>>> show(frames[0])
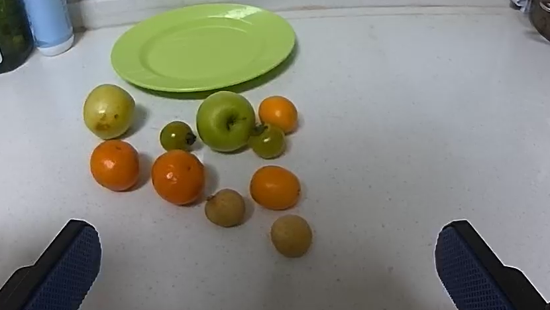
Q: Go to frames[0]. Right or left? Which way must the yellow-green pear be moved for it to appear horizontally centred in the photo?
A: right
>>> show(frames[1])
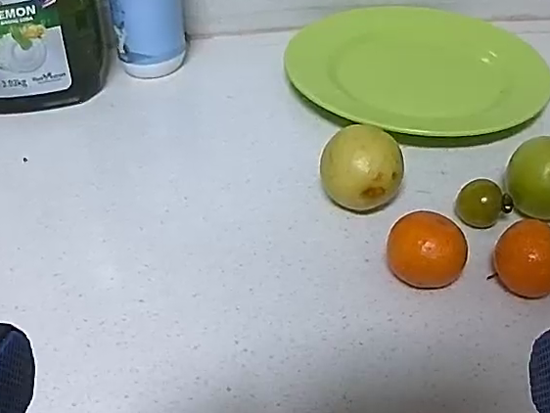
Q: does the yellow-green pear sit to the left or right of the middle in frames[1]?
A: right
